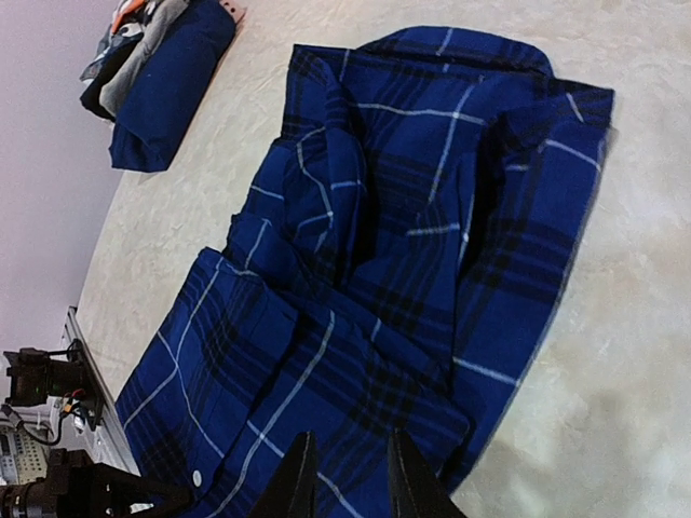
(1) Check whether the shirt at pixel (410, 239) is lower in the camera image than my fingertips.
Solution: no
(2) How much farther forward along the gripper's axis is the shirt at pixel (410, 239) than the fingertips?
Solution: 14.3 cm
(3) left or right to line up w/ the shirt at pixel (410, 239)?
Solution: right
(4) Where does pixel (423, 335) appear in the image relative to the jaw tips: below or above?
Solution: above
